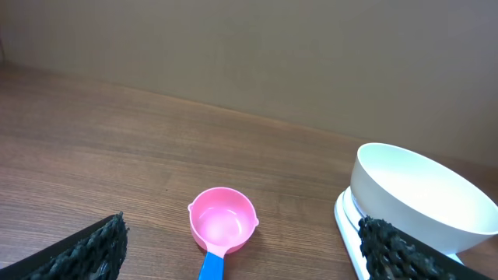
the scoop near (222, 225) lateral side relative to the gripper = left
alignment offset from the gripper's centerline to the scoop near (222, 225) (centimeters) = left 3.2, down 15.2
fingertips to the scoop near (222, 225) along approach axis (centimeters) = 15.5
